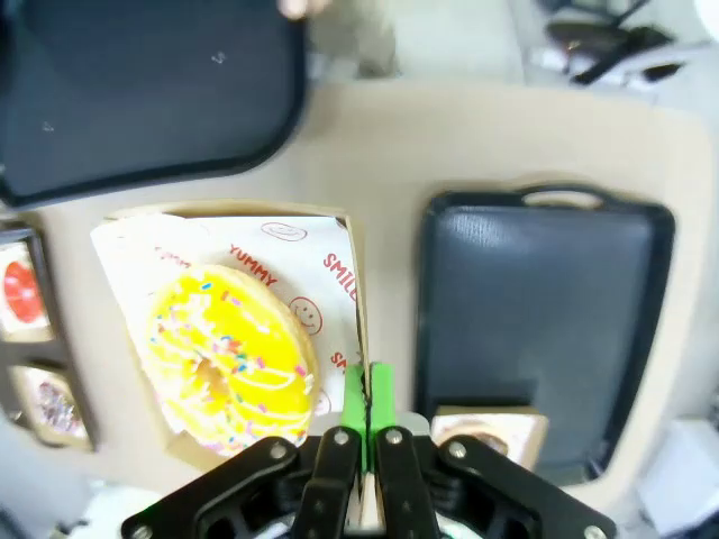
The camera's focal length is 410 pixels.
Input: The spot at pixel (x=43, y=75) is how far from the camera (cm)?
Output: I'd estimate 34.4 cm.
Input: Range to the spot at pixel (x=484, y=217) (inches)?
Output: Approximately 15.0 in.
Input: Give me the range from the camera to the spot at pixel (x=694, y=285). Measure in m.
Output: 0.386 m from the camera.
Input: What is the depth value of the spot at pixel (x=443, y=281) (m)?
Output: It's about 0.403 m away.
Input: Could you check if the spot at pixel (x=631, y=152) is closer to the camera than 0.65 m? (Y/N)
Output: Y
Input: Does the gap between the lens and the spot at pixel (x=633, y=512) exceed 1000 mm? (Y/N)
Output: Y
